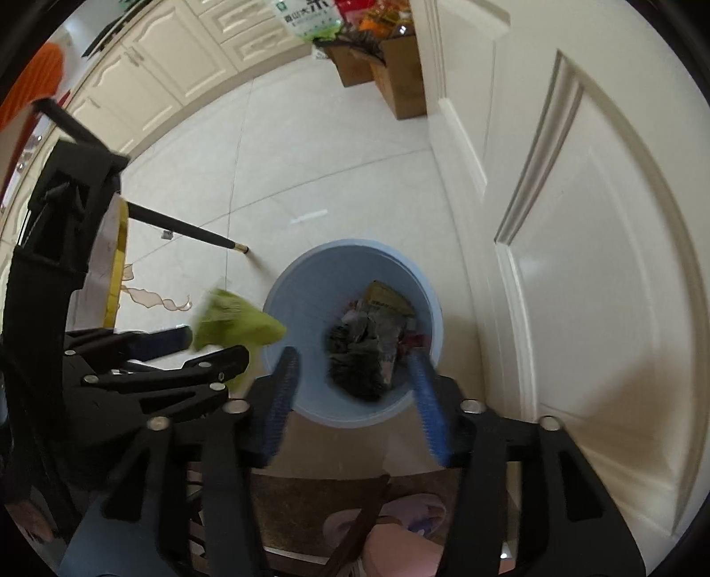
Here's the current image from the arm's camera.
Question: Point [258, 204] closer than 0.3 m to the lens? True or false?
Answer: false

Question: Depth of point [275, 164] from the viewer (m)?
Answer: About 0.831 m from the camera.

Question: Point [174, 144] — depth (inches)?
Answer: Point [174, 144] sits about 44.7 in away.

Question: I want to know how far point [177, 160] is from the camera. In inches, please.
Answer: The camera is 41.7 in from point [177, 160].

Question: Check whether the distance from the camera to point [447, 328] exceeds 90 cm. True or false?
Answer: false

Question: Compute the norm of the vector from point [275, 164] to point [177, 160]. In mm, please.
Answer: Just about 695 mm.

